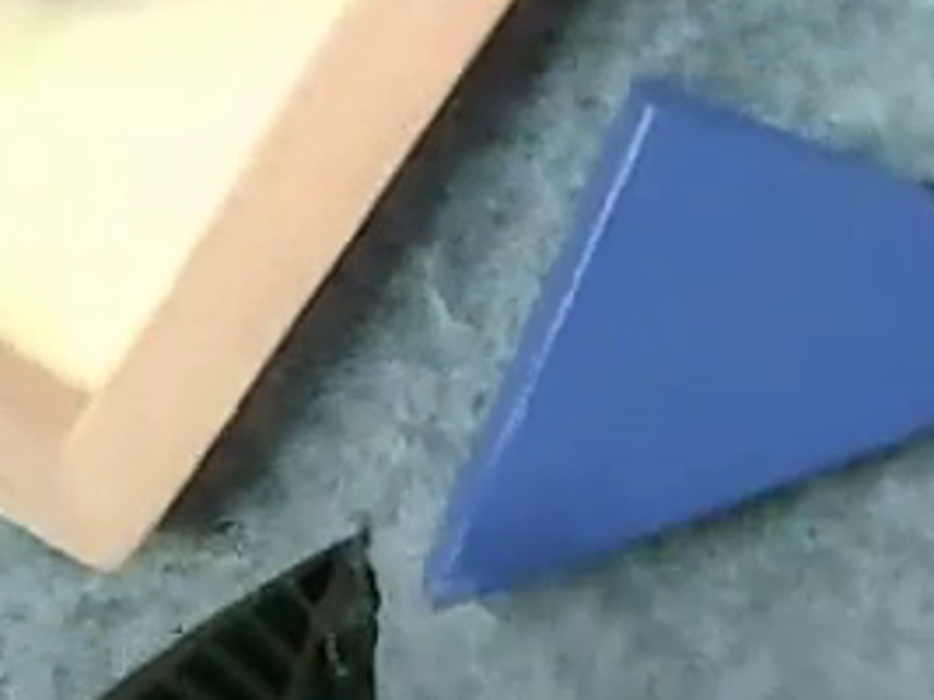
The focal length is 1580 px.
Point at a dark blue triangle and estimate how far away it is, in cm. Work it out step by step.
Location: (778, 330)
Edge pixels: (674, 83), (818, 474)
Size in pixels = √((818 - 674)² + (474 - 83)²) = 417 px
Real size ≈ 3.3 cm
Depth = focal length · real size / size in pixels = 1580 · 3.3 / 417 = 12.5 cm
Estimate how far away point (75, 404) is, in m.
0.131
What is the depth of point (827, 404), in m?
0.124
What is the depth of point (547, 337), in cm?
12.4
